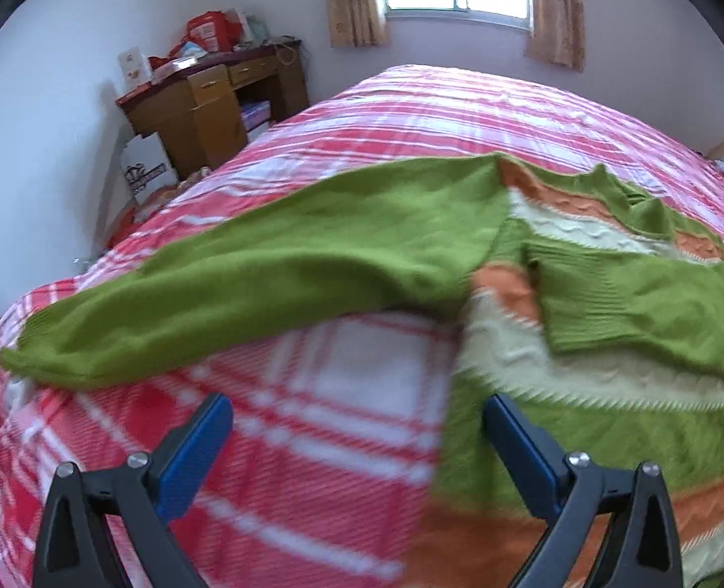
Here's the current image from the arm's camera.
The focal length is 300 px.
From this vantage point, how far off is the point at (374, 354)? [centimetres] 13.0 cm
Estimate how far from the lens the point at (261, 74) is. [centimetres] 131.3 cm
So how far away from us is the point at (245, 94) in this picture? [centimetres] 148.5 cm
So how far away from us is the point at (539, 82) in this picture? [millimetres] 1266 mm
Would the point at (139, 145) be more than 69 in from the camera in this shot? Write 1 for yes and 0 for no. 0
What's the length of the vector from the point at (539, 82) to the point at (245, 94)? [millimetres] 1826 mm
